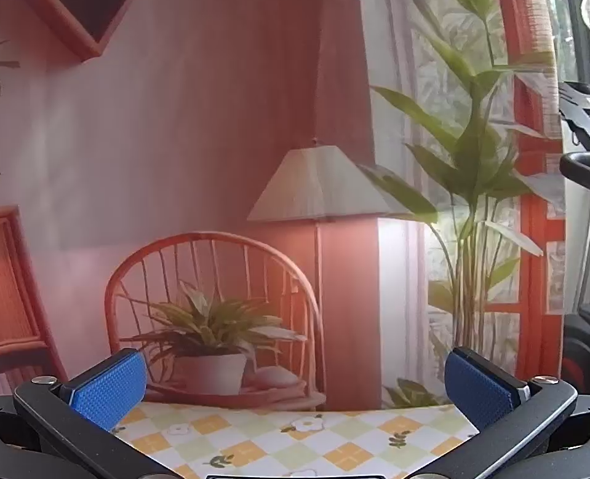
### Estimate the camera's range to pixel (418, 222).
roughly 79 cm

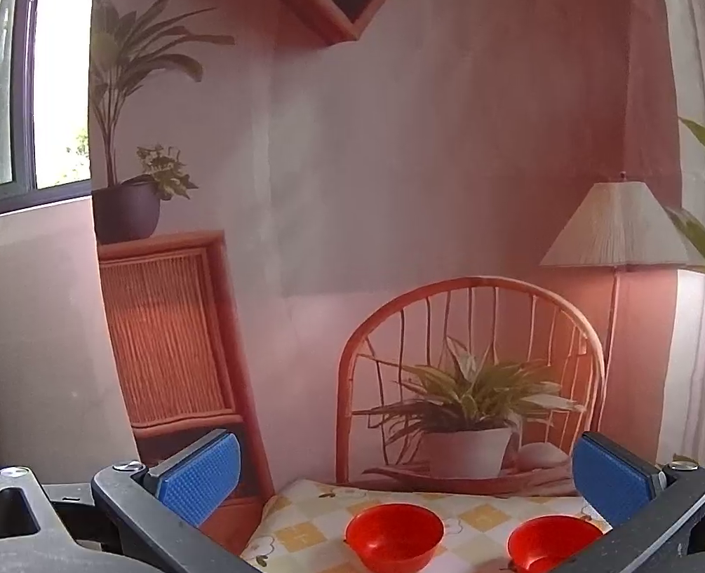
### Estimate the camera's range to pixel (256, 556).
roughly 60 cm

